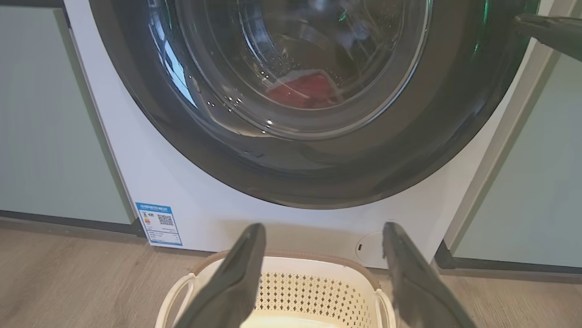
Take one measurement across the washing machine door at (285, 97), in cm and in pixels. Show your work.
True size ≈ 48.2 cm
Edge pixels: (132, 97), (502, 97)
Apparent size = 502 - 132 = 370 px
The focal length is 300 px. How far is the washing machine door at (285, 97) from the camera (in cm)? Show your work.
Distance = focal length · true size / apparent size = 300 · 48.2 / 370 = 39.1 cm
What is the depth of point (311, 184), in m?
0.475
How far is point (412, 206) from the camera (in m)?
0.549
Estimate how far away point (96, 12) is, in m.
0.345
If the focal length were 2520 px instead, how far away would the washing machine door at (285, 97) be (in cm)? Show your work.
Distance = focal length · true size / apparent size = 2520 · 48.2 / 370 = 328.3 cm
